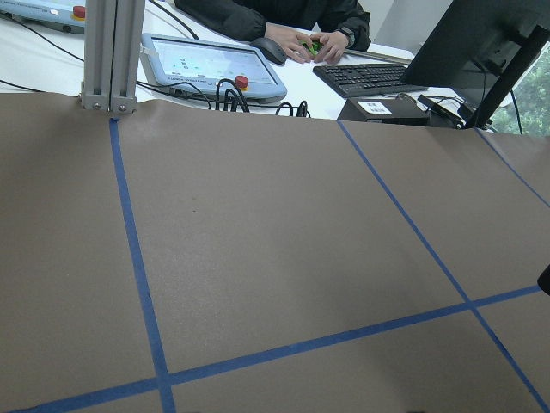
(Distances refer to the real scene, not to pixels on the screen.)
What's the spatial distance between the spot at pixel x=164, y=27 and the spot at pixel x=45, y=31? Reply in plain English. 29.4 cm
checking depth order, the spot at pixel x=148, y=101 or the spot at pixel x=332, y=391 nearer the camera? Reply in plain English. It's the spot at pixel x=332, y=391.
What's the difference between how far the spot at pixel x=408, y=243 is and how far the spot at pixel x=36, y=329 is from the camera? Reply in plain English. About 24.0 cm further away.
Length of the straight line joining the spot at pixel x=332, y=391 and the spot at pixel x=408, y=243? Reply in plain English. I'd say 26.4 cm.
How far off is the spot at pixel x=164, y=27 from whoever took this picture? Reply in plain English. The depth is 102.6 cm.
